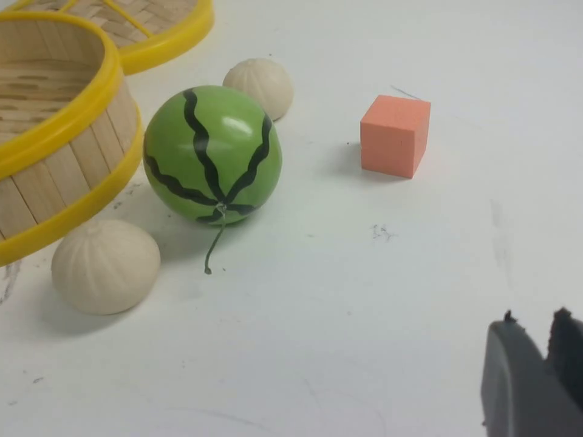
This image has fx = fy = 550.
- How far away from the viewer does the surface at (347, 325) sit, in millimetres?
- Its depth is about 258 millimetres.
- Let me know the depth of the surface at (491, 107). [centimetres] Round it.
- Close to 38 centimetres.
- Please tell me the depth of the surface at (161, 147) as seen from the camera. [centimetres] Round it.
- Around 28 centimetres.
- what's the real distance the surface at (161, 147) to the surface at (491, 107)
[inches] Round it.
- ~9 inches
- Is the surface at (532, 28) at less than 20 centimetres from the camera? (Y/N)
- N
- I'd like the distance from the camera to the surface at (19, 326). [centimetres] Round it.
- Estimated at 28 centimetres.
